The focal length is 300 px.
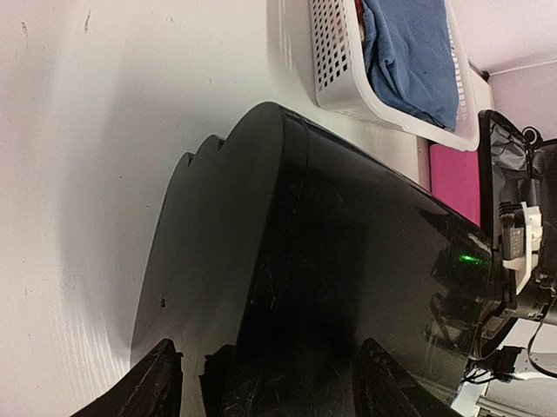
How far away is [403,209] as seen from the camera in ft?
0.368

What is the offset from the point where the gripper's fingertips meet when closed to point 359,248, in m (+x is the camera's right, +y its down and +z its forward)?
(0.030, -0.038, 0.003)

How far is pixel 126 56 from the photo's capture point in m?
0.219

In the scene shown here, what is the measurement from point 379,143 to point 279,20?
0.203 metres

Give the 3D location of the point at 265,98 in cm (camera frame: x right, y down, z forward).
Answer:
(-0.6, -10.7, 28.9)

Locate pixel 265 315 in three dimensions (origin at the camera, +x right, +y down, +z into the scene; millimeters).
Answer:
(-1, 30, 77)

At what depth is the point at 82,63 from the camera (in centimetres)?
20.0

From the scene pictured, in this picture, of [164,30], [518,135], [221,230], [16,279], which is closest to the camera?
[221,230]

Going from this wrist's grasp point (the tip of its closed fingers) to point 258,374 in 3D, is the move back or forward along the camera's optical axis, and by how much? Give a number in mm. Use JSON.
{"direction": "back", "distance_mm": 18}

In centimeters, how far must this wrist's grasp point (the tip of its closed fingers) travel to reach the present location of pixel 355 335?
3.1

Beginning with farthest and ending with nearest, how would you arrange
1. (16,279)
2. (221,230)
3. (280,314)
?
(16,279), (221,230), (280,314)

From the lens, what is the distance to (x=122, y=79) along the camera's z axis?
21.9 centimetres

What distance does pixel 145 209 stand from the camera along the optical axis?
0.232 meters

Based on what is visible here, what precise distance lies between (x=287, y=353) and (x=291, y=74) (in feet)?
0.965

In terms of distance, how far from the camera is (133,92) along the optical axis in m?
0.225

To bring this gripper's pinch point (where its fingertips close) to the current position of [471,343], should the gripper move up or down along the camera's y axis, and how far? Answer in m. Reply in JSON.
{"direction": "down", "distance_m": 0.039}

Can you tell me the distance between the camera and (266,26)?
290 millimetres

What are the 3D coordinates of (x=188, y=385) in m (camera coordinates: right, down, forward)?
(-0.030, 0.065, 0.091)

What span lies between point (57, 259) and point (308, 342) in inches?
8.38

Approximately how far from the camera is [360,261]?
0.097m

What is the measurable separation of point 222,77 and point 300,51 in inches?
4.27

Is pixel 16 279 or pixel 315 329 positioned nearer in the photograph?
pixel 315 329

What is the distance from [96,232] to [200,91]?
154 mm

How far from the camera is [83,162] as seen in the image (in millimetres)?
205

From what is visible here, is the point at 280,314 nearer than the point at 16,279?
Yes

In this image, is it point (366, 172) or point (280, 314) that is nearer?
point (280, 314)

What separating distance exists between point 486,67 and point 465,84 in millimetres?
531
